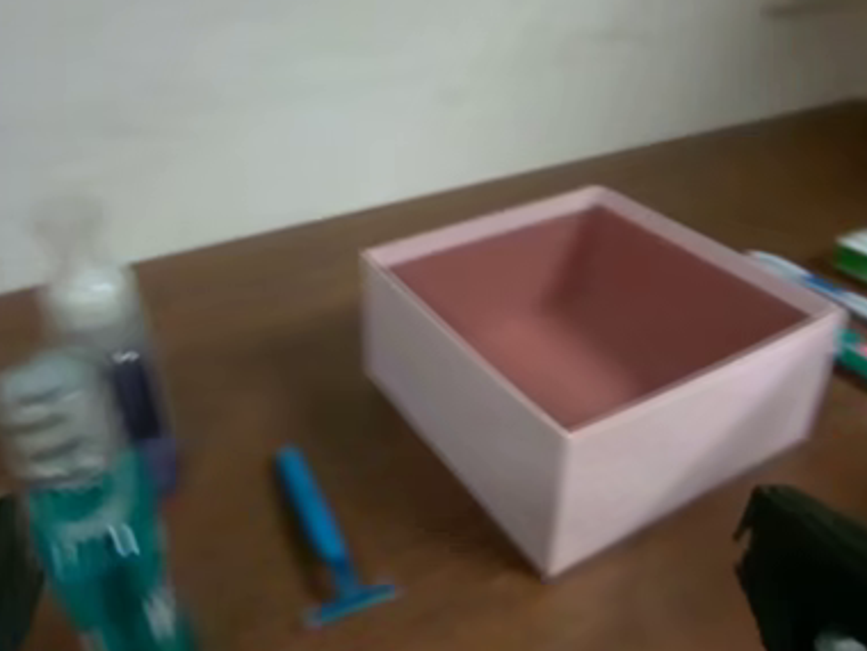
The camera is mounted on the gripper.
**Question:** Break down the path from the hand to the blue razor seen at 357,595 into its three gripper-frame parts. [millimeters] No need to be exact. Positive means right and down and forward.
**Answer:** -19, 222, 175

**Question:** Would you say the blue handle seen at 315,517 is left or right of the gripper?
**Answer:** left

**Question:** Say whether the arm needs to shift left or right to align with the bottle seen at 87,496.
**Answer:** left

**Question:** gripper pushed 100 mm where it points... still short of the blue handle seen at 315,517? Reply YES or NO.
**Answer:** YES.

**Question:** In the direction the gripper is pointing, how far off is the bottle seen at 87,496? [millimeters] No need to be exact.
**Answer:** 104

